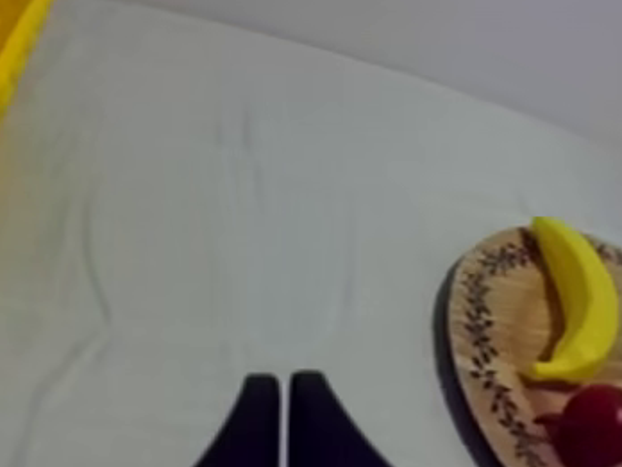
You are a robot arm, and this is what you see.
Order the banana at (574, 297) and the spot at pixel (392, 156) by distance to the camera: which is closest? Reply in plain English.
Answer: The banana at (574, 297), I think.
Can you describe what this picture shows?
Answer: A dark gripper is over a pale, slightly wrinkled surface, with a banana and a red item on a round, patterned wooden board at the right and something yellow in the upper left corner.
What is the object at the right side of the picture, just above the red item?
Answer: A yellow banana
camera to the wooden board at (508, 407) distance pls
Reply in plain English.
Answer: Roughly 38.4 cm.
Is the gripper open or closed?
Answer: The gripper is almost fully closed, with only a thin gap between its fingers.
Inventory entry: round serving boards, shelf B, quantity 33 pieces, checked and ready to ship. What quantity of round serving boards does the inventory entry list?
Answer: 33 pieces
